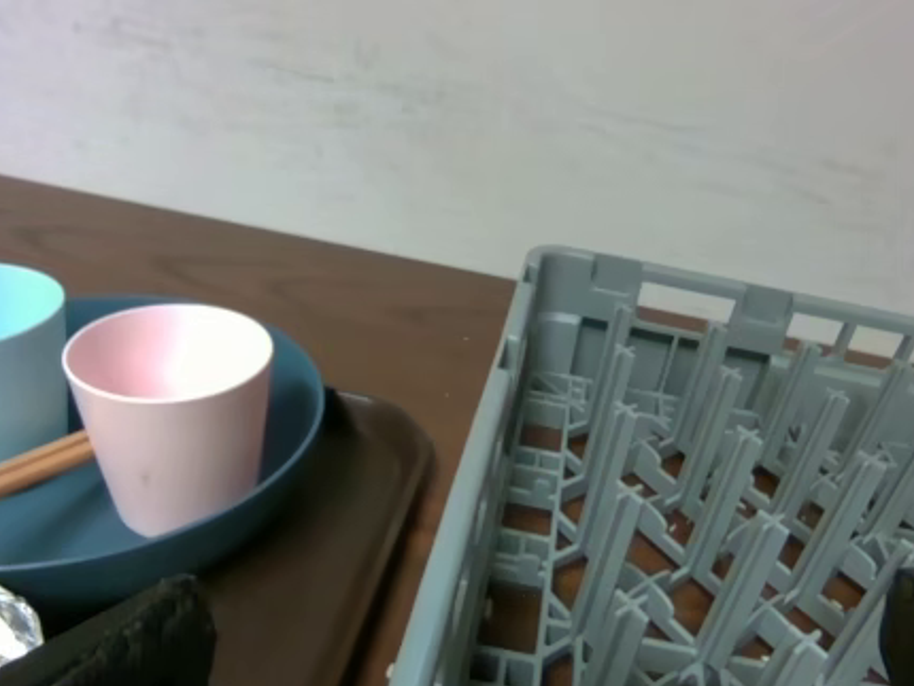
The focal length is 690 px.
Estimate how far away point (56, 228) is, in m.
0.54
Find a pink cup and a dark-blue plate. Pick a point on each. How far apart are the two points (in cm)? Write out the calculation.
Pink cup: at (166, 362), depth: about 30.3 cm
Dark-blue plate: at (49, 542), depth: about 28.3 cm
Offset in the image plane: about 8.5 cm
Depth offset = 30.3 - 28.3 = 2.0 cm
Distance = sqrt(offset in the image plane^2 + depth offset^2) = sqrt(8.5^2 + 2.0^2) = 8.7 cm
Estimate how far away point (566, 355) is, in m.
0.41
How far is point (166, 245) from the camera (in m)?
0.55
